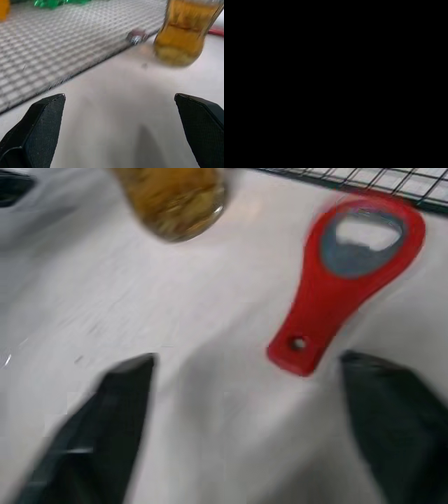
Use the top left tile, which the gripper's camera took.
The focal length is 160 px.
From the small dark cap seen at x=136, y=37 to the surface at x=198, y=40 it is 7.7 centimetres.
Relative to the camera, the small dark cap seen at x=136, y=37 sits at a depth of 21.9 centimetres.
The vector from the surface at x=197, y=121 to the surface at x=137, y=79 has a length of 8.4 centimetres.
Of the surface at x=197, y=121 and the surface at x=198, y=40, the one in front from the camera's view is the surface at x=197, y=121.
The range from the camera to the surface at x=37, y=113 is 6.9 centimetres.
The camera sees the surface at x=51, y=68 at a depth of 16.0 centimetres.
Seen from the camera, the surface at x=137, y=79 lies at a depth of 15.7 centimetres.
